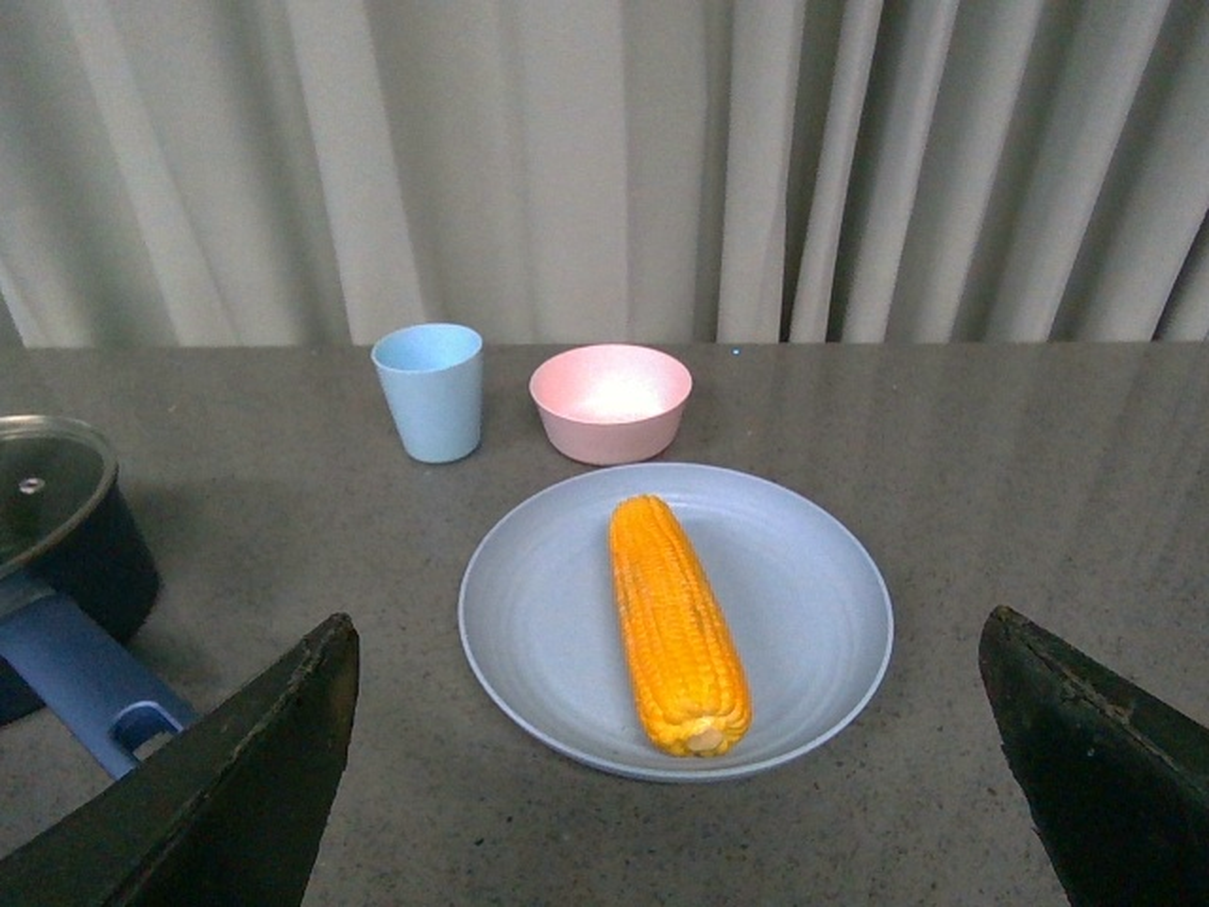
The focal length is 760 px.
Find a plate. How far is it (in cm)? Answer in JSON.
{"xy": [800, 586], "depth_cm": 42.1}
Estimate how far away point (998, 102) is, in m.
0.586
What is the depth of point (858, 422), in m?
0.588
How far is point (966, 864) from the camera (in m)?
0.301
